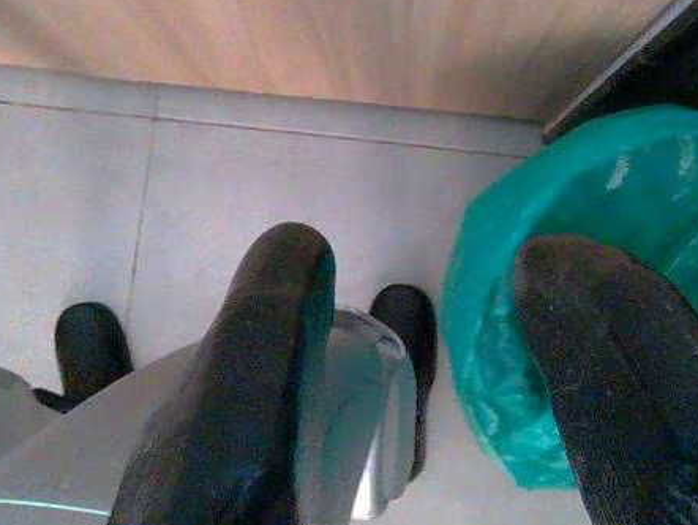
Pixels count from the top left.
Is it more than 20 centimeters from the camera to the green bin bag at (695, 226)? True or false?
true
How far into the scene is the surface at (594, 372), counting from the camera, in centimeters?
Its depth is about 7.3 centimeters.
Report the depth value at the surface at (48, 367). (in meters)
Roughly 0.691 meters.
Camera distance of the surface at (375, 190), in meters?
It's about 0.663 meters away.
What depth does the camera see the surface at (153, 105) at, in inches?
Approximately 26.8 inches.
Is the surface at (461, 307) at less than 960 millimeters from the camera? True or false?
true
